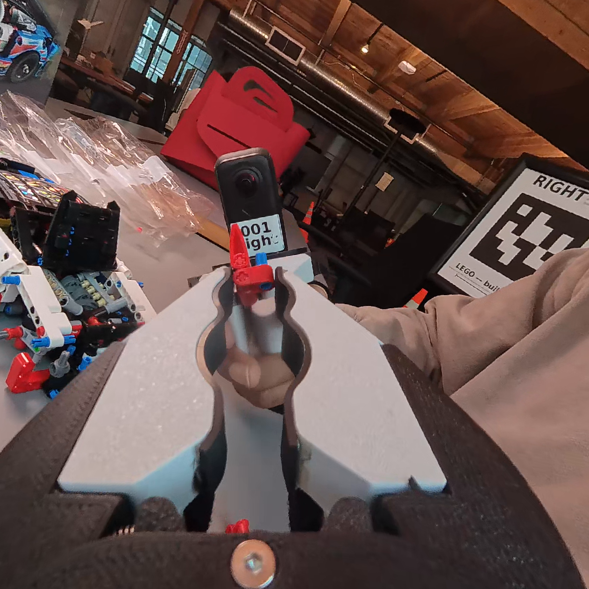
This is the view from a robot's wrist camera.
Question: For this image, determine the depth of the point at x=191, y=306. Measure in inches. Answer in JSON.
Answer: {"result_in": 4.2}

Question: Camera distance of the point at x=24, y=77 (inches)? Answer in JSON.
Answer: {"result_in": 20.2}

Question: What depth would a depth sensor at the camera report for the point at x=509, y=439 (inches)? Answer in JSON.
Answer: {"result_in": 11.5}

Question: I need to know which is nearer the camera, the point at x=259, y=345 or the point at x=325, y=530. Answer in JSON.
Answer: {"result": "point at x=325, y=530"}

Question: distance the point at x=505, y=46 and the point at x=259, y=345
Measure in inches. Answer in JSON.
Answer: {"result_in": 183.2}

